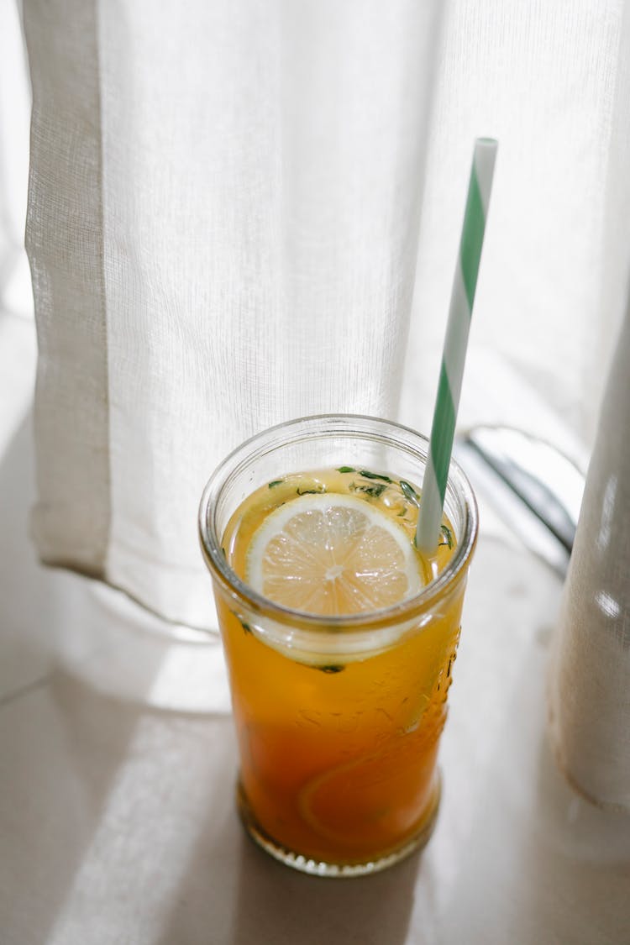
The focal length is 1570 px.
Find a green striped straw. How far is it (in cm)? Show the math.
Position in the image: (455, 345)
Edge pixels: (424, 552), (486, 138)
Size in pixels = sqrt((486 - 424)^2 + (552 - 138)^2) = 419 px
True size: about 11.4 cm
Distance = focal length * true size / size in pixels = 1570 * 11.4 / 419 = 42.7 cm
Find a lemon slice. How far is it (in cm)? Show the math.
Position in the image: (333, 556)
Edge pixels: (248, 550), (417, 565)
Size in pixels = sqrt((417 - 248)^2 + (565 - 550)^2) = 170 px
True size: about 5.2 cm
Distance = focal length * true size / size in pixels = 1570 * 5.2 / 170 = 48.0 cm
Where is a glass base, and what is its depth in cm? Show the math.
Position in the image: (346, 866)
Edge pixels: (257, 843), (425, 843)
Size in pixels = 425 - 257 = 168 px
True size: about 5.6 cm
Distance = focal length * true size / size in pixels = 1570 * 5.6 / 168 = 52.3 cm
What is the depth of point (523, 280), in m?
0.568
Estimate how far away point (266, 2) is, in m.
0.439
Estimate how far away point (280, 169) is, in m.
0.472
